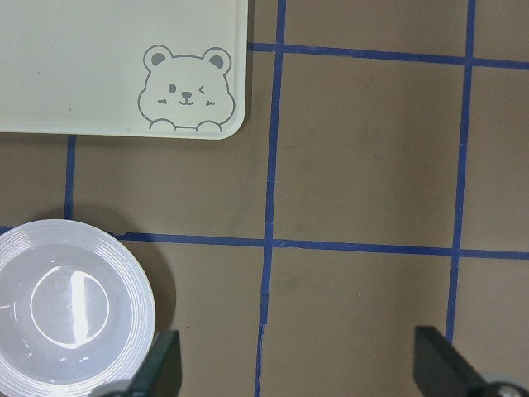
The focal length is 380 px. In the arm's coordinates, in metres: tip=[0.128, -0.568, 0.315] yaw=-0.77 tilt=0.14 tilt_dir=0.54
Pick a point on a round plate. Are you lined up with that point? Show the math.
Round plate: pixel (78, 302)
Going straight down, the gripper lands at: (267, 251)
Gap right in the picture ≈ -0.233 m
Gap up in the picture ≈ -0.056 m
Picture right, in the arm's axes = (cos(yaw), sin(yaw)) = (cos(-0.77), sin(-0.77)) = (0.718, -0.696)
Picture up, in the arm's axes = (-sin(yaw), cos(yaw)) = (0.696, 0.718)
Move = gap right × picture right + gap up × picture up = -0.233 × (0.718, -0.696) + (-0.056) × (0.696, 0.718) = (-0.206, 0.122) m
Target = tip + move = (0.128, -0.568) + (-0.206, 0.122) = (-0.078, -0.446) m
Length of the move = √((-0.206)² + 0.122²) = 0.239 m
Lined up (within 0.02 m)? 0.239 ≥ 0.02, so no
